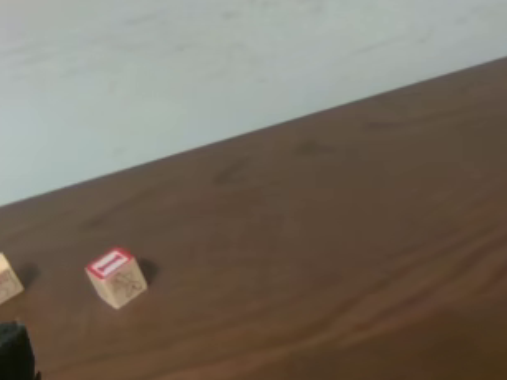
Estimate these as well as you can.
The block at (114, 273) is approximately 3 cm in width.
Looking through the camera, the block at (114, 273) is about 40 cm away.
